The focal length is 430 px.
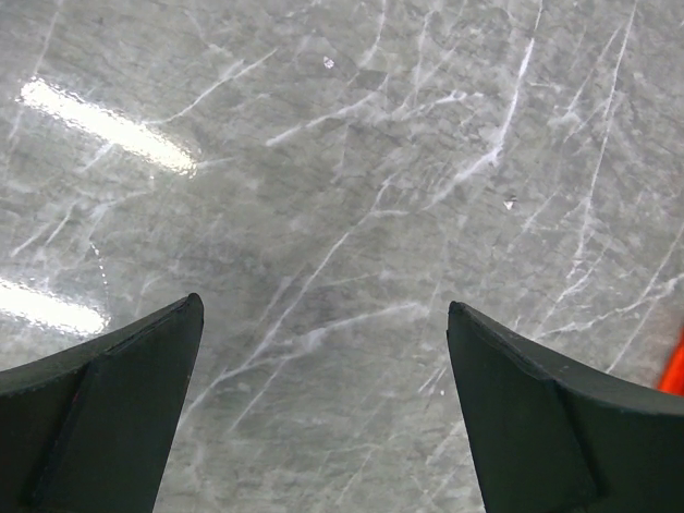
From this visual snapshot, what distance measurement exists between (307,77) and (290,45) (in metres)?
0.021

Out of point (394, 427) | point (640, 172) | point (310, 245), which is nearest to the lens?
point (310, 245)

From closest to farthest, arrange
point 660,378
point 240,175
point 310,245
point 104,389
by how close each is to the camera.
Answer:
point 104,389, point 240,175, point 310,245, point 660,378

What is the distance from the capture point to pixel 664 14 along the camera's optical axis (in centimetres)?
38.0

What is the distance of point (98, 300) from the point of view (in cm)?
23.8

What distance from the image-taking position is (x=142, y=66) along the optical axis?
0.763 ft

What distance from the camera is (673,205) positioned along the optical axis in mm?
417

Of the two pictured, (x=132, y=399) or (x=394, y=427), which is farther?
(x=394, y=427)

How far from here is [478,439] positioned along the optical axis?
0.117m

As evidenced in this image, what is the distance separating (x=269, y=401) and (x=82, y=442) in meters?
0.211

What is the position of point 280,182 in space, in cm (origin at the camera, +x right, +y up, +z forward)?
(-3.9, 4.7, 26.9)

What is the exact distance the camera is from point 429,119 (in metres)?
0.303

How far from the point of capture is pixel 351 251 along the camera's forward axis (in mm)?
293

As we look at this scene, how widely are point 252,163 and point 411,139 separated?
0.114m

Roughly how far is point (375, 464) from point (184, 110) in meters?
0.279

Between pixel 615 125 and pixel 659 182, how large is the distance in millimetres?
82

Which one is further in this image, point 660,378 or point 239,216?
point 660,378

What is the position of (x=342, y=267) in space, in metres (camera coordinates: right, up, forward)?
(0.000, -0.007, 0.292)

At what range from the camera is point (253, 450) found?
284 millimetres

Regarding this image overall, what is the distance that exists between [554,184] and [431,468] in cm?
25.5

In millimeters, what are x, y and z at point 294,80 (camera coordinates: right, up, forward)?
(-29, 110, 265)

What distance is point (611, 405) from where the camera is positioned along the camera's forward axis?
6.1 centimetres
